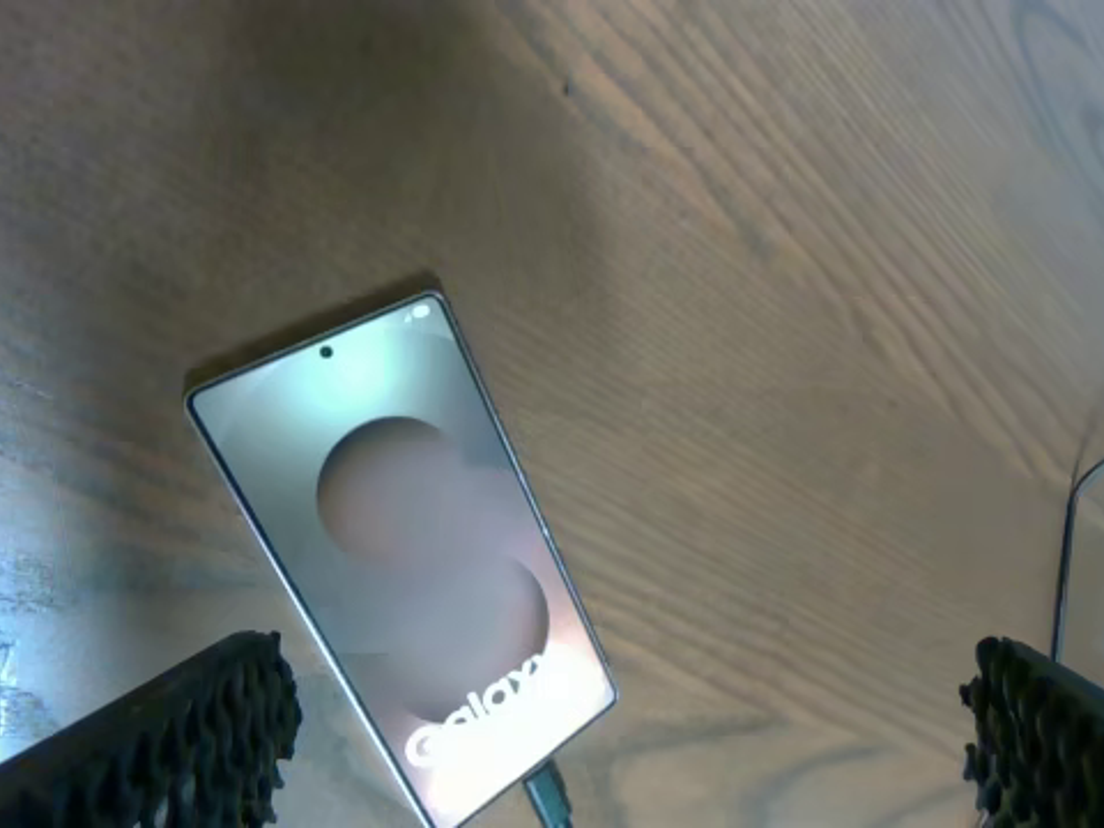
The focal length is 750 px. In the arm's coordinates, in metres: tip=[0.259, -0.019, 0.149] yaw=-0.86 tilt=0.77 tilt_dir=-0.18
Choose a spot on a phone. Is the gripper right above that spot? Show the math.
Phone: pixel (353, 433)
Spot straight below the gripper: (325, 527)
Offset right in the image: about 0.006 m
Offset up in the image: about 0.027 m
Image right, in the arm's axes = (cos(yaw), sin(yaw)) = (cos(-0.86), sin(-0.86)) = (0.652, -0.758)
Image up, in the arm's axes = (-sin(yaw), cos(yaw)) = (0.758, 0.652)
Move = offset right * image right + offset up * image up = 0.006 * (0.652, -0.758) + 0.027 * (0.758, 0.652) = (0.024, 0.013) m
Goal = tip + move = (0.259, -0.019) + (0.024, 0.013) = (0.283, -0.006) m
Distance to move = sqrt(0.024^2 + 0.013^2) = 0.027 m
Lined up (within 0.02 m)? 0.027 >= 0.02, so no
